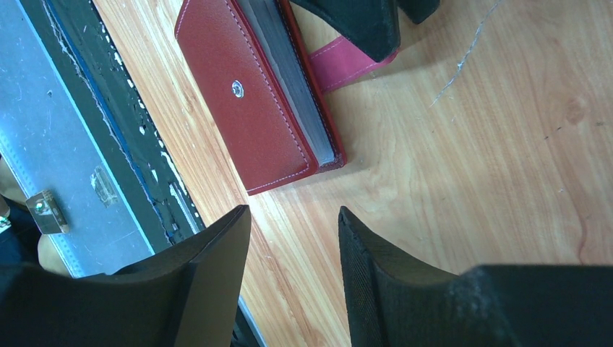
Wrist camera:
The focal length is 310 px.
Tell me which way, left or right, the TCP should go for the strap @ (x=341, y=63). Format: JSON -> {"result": "right"}
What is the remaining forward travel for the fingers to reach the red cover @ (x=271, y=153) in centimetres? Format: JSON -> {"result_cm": 2.4}
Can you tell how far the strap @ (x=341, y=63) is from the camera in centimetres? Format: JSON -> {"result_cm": 15.1}
